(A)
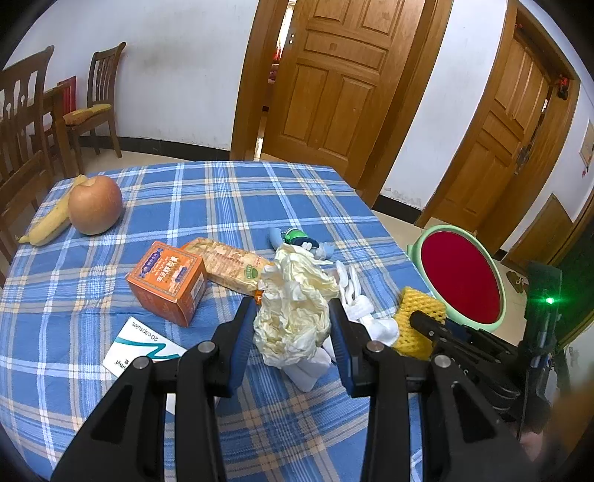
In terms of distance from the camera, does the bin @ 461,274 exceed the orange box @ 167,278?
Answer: Yes.
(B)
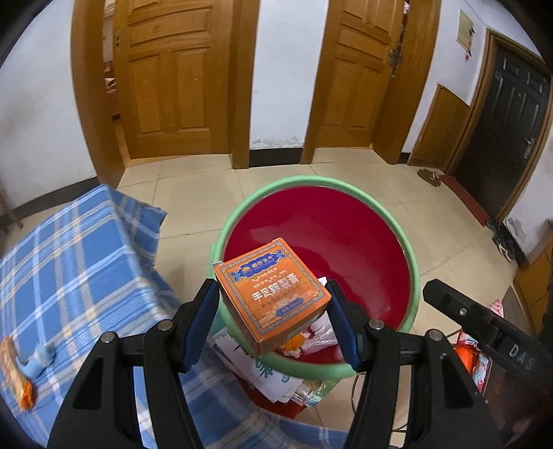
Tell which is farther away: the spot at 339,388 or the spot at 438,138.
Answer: spot at 438,138
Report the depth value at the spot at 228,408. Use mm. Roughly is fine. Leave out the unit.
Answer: 105
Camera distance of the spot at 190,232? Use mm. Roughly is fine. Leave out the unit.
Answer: 916
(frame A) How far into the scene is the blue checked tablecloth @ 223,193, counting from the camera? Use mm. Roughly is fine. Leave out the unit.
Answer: 305
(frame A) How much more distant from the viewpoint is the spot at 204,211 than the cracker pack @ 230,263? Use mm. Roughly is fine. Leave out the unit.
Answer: 70
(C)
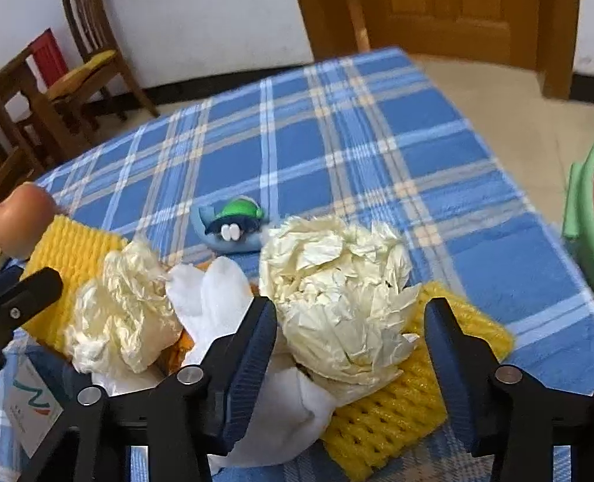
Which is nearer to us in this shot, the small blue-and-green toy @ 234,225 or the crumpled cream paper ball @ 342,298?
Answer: crumpled cream paper ball
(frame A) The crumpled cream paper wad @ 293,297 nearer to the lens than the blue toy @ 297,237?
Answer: Yes.
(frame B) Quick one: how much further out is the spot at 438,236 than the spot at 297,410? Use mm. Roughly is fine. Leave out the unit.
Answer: 777
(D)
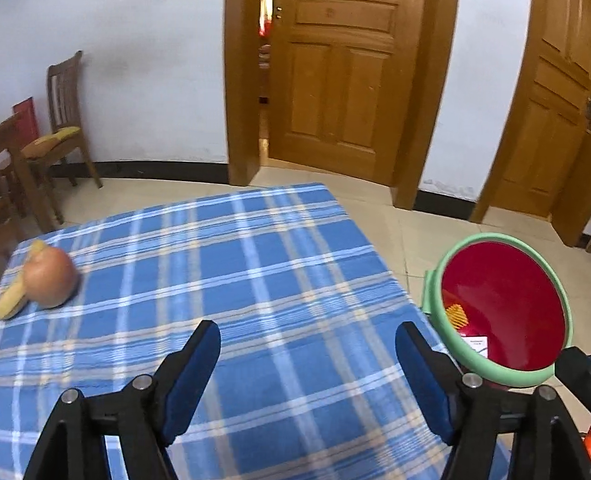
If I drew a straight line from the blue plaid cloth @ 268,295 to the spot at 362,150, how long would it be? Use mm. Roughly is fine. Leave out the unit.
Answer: 1400
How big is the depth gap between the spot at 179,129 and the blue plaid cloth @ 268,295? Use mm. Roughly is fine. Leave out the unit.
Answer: 1070
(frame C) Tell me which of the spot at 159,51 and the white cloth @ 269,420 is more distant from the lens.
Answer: spot at 159,51
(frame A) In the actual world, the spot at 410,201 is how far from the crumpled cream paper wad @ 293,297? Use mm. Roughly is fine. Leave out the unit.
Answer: 1532
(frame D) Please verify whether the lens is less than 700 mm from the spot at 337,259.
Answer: Yes.
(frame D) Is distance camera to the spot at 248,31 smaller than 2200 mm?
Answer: Yes.
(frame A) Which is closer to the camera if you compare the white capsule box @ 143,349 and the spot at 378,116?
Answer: white capsule box @ 143,349
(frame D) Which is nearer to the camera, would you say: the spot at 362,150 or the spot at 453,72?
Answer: spot at 453,72
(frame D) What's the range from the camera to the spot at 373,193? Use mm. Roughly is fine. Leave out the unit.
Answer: 1509
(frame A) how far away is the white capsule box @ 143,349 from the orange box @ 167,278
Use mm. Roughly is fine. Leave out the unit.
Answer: 57
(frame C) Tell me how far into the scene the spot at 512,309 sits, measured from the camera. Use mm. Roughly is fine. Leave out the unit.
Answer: 140
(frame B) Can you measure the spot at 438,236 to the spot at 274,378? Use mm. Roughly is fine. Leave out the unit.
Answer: 1313
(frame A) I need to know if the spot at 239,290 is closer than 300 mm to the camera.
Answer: Yes.
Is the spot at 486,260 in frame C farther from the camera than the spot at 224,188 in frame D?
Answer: No.
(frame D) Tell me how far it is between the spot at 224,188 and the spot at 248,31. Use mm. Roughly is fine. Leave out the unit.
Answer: 841
